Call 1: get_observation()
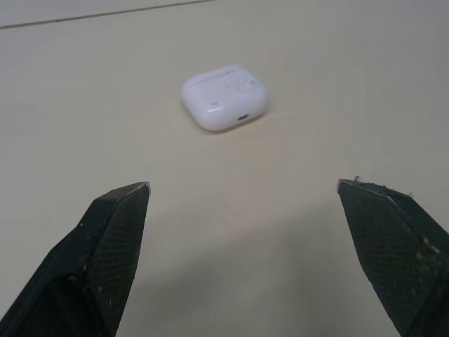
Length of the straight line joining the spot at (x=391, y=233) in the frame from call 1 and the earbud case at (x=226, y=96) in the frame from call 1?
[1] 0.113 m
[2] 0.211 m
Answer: [1]
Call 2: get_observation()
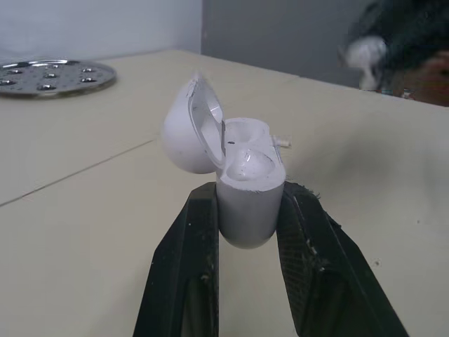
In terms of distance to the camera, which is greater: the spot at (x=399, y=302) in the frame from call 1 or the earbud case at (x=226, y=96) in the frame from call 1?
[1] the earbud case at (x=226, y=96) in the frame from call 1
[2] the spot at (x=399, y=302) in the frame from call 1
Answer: [1]
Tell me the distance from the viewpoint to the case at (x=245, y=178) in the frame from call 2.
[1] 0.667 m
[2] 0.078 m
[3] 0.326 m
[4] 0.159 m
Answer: [2]
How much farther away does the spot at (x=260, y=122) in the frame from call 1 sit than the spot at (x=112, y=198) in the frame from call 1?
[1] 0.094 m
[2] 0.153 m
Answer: [1]
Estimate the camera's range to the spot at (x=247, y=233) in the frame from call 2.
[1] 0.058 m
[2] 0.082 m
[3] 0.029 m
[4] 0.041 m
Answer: [2]
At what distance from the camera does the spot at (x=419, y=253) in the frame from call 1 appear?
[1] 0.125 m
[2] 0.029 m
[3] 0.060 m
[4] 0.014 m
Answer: [3]
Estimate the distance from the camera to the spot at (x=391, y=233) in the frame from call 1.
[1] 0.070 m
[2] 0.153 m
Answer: [1]
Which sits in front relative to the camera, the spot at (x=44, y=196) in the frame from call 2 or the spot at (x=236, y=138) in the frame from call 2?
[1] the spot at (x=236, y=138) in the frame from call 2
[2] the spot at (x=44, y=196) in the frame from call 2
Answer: [1]
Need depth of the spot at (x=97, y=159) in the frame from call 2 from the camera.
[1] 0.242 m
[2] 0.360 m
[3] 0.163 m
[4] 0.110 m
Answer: [1]
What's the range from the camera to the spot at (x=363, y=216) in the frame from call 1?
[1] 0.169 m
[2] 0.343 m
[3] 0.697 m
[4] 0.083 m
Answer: [4]
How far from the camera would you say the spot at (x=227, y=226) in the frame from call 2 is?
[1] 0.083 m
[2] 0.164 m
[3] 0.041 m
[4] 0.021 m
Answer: [1]
